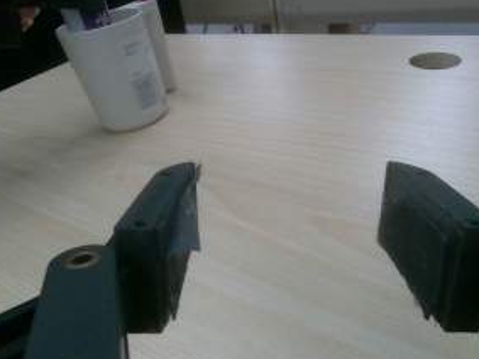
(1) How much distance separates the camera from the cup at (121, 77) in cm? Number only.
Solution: 32.1
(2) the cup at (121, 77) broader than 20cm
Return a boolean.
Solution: False
